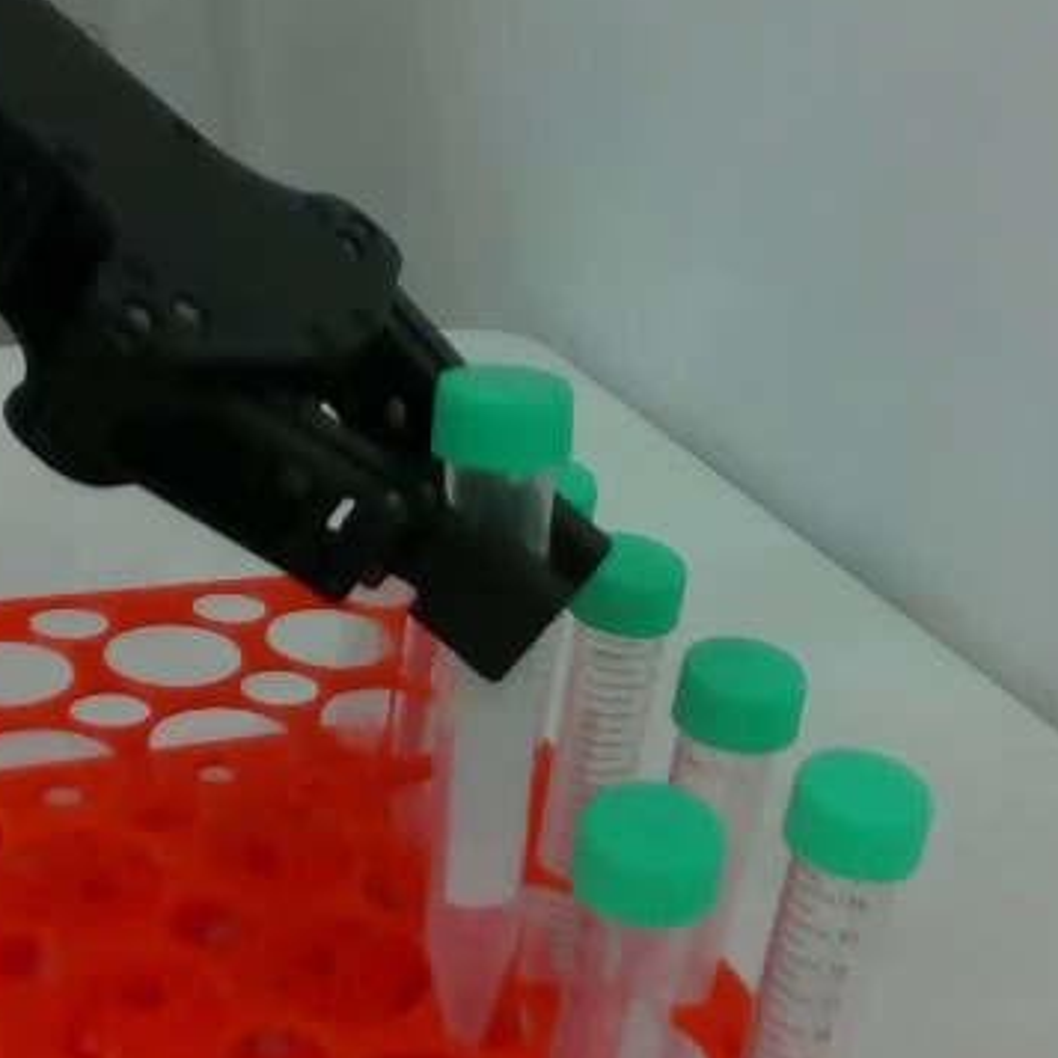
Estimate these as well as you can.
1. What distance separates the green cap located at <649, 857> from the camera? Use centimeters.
23.0 centimeters
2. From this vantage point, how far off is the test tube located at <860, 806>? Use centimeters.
25.2 centimeters
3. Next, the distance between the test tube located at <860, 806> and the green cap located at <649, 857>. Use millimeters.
38 millimeters
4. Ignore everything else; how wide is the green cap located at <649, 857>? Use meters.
0.019 meters
